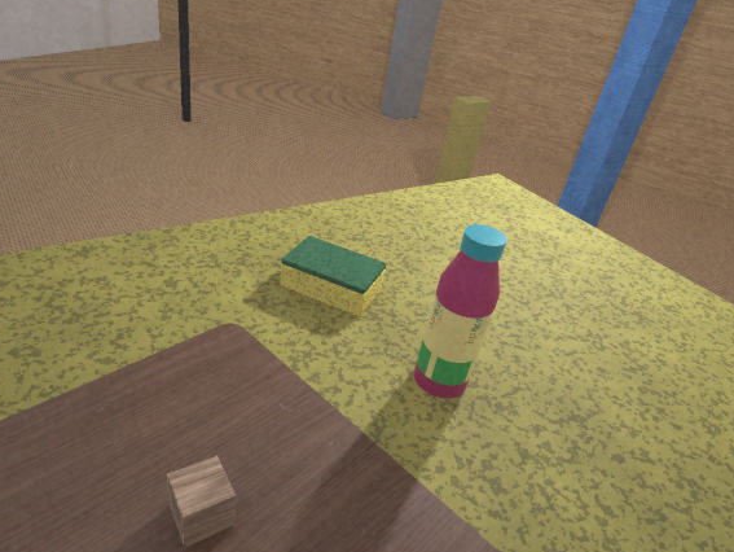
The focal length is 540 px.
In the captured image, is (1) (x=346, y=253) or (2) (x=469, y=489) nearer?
(2) (x=469, y=489)

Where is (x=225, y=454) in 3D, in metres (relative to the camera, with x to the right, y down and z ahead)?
(-0.095, 0.120, 0.361)

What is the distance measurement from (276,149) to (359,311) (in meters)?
2.307

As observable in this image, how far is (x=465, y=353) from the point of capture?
1.355 ft

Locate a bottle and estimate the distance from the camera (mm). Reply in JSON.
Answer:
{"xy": [461, 314], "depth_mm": 393}

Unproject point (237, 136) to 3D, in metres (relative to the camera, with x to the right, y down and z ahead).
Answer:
(-0.657, -0.706, 2.737)

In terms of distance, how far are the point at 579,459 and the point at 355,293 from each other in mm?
227

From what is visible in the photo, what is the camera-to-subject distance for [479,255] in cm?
37.5

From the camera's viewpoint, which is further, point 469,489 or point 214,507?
point 469,489

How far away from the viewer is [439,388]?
434 millimetres

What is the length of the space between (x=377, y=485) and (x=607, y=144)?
192.4 cm

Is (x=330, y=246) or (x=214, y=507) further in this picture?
(x=330, y=246)

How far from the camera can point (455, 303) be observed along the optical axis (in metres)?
0.392

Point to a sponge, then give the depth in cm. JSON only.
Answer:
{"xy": [332, 275], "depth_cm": 50.3}

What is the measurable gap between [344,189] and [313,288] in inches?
76.06

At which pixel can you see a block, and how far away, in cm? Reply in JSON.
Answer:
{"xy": [201, 500], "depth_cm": 29.8}

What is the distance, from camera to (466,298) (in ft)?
1.267

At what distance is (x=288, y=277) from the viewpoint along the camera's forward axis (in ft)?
1.708

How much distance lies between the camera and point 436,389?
1.427ft

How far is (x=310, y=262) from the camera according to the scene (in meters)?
0.515
